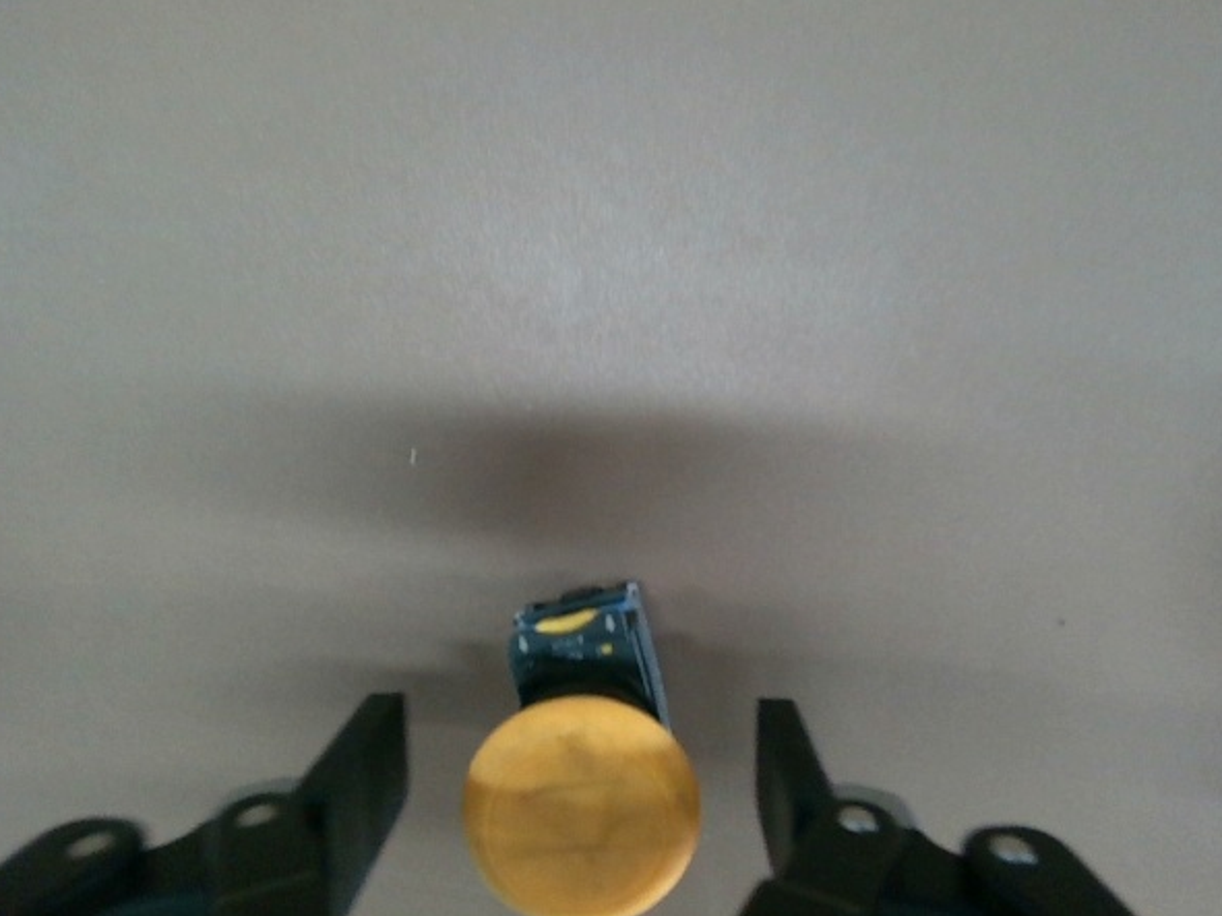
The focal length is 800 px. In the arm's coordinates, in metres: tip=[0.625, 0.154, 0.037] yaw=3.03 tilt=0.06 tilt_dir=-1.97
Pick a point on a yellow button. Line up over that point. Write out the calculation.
Yellow button: at (582, 790)
Spot straight below the gripper: (587, 734)
Error right in the picture: about 0.001 m
Error up in the picture: about 0.006 m, after correcting for the viewing angle (in raw pixels, the point is below the landing spot)
Picture right, in the arm's axes = (cos(yaw), sin(yaw)) = (cos(3.03), sin(3.03)) = (-0.994, 0.111)
Picture up, in the arm's axes = (-sin(yaw), cos(yaw)) = (-0.111, -0.994)
Move = error right * picture right + error up * picture up = 0.001 * (-0.994, 0.111) + 0.006 * (-0.111, -0.994) = (-0.002, -0.006) m
New position = tip + move = (0.625, 0.154) + (-0.002, -0.006) = (0.623, 0.148) m
Length of the move = sqrt((-0.002)^2 + (-0.006)^2) = 0.006 m
Lined up already (within 0.02 m)? 0.006 < 0.02, so yes
